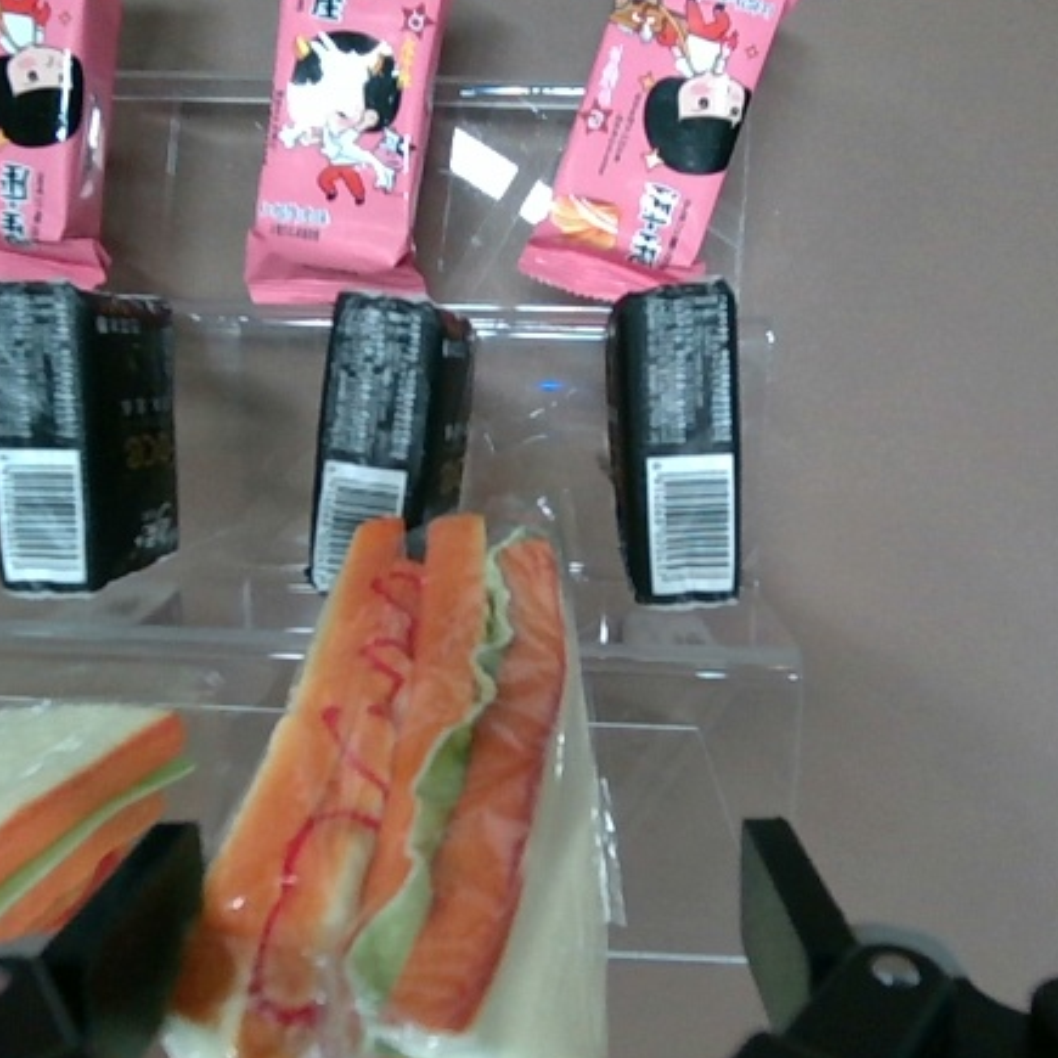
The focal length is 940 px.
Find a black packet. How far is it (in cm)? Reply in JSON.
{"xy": [74, 363], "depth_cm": 21.6}
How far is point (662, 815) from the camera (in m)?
0.375
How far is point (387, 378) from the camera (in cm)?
21.3
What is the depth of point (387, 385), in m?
0.213
